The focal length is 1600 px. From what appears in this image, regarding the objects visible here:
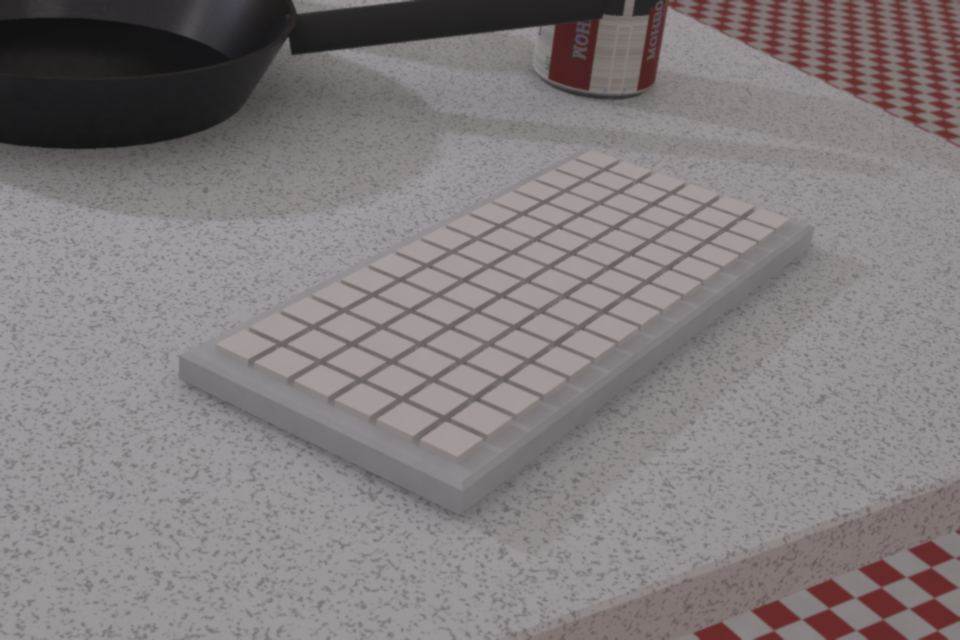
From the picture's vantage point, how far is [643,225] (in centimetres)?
73.9

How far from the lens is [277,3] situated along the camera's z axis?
893mm

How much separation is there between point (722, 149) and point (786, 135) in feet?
0.172

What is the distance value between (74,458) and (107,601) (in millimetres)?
80

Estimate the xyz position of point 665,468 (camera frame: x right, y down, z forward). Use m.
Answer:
(0.069, 0.055, 0.590)

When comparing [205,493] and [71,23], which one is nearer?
[205,493]

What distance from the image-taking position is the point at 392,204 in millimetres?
771

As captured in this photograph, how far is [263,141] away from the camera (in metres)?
0.822

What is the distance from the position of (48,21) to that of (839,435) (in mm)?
546

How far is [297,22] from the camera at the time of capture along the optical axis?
2.826 ft

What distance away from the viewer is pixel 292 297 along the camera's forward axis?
647 mm

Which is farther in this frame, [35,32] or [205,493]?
[35,32]

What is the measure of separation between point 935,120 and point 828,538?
10.298ft

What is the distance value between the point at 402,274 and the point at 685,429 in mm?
138

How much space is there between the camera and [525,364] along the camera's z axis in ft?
2.031

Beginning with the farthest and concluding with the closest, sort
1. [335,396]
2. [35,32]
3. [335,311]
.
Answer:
[35,32], [335,311], [335,396]

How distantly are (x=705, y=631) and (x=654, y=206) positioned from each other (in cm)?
119.9

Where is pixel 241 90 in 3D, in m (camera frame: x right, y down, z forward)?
(-0.123, -0.118, 0.825)

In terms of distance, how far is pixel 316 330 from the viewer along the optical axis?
24.60 inches

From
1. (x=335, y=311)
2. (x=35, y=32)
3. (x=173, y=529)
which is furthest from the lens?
(x=35, y=32)

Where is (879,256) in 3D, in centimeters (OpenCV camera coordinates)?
(19.5, -3.1, 77.9)

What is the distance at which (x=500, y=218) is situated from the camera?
0.729 m
